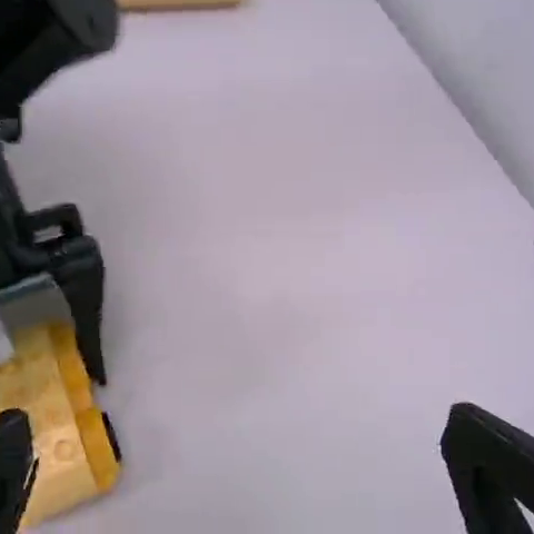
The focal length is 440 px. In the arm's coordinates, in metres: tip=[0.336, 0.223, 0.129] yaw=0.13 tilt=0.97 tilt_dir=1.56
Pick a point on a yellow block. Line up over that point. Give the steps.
Yellow block: at (43, 383)
Where the gripper would land: (184, 481)
Gap right in the picture: about -0.072 m
Gap up in the picture: about 0.041 m
Picture right, in the arm's axes = (cos(yaw), sin(yaw)) = (cos(0.13), sin(0.13)) = (0.992, 0.130)
Picture up, in the arm's axes = (-sin(yaw), cos(yaw)) = (-0.130, 0.992)
Move = gap right * picture right + gap up * picture up = -0.072 * (0.992, 0.130) + 0.041 * (-0.130, 0.992) = (-0.077, 0.031) m
Target = tip + move = (0.336, 0.223) + (-0.077, 0.031) = (0.259, 0.254) m
Length of the move = sqrt((-0.077)^2 + 0.031^2) = 0.083 m
Lined up already (within 0.02 m)? 0.083 >= 0.02, so no
